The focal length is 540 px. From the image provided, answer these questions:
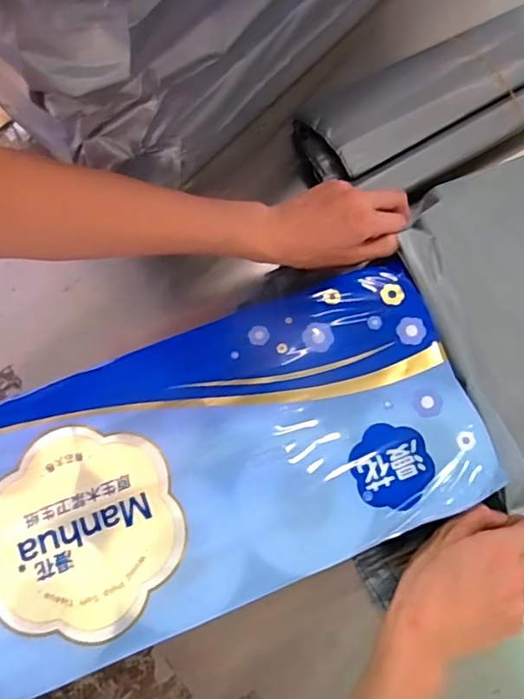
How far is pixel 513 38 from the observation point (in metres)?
0.571

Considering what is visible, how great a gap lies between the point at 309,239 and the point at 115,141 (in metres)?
0.177

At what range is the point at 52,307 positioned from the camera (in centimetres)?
57.1

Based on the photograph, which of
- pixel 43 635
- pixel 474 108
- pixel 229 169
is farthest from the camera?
pixel 229 169

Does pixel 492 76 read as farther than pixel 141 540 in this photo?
Yes

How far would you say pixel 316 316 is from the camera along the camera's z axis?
0.445m

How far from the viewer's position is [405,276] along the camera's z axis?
455mm

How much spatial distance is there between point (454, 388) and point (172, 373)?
0.228 meters

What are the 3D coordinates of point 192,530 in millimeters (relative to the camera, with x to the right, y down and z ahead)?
(-51, 134, 419)

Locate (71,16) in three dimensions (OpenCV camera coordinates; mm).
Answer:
(-113, -198, 306)

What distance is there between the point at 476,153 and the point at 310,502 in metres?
0.410

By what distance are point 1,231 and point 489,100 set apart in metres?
0.512

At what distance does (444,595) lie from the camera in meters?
0.401

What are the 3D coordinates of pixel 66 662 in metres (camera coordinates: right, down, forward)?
(-0.137, 0.218, 0.403)

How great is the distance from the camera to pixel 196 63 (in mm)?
440

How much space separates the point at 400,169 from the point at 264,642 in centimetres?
47.7

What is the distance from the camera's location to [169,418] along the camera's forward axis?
43.6 centimetres

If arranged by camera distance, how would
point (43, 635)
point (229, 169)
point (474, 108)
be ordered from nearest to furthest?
point (43, 635) → point (474, 108) → point (229, 169)

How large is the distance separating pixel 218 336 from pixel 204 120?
0.236m

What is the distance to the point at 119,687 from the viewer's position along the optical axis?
494mm

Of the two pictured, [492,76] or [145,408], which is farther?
[492,76]

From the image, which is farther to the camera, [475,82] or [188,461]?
[475,82]

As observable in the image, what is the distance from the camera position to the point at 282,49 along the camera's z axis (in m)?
0.545
